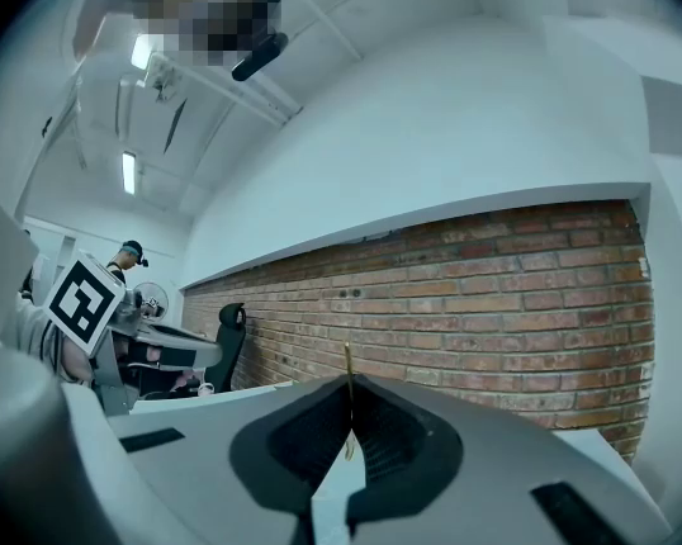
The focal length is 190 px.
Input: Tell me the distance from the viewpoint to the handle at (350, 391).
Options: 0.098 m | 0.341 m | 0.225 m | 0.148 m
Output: 0.098 m
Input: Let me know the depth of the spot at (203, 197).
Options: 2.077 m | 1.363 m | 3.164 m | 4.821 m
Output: 3.164 m
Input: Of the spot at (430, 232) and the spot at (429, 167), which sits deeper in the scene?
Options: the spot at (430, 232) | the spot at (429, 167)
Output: the spot at (430, 232)
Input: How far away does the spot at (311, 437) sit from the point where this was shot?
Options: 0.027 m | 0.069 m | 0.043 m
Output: 0.069 m
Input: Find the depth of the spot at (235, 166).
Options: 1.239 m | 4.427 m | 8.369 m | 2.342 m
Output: 2.342 m
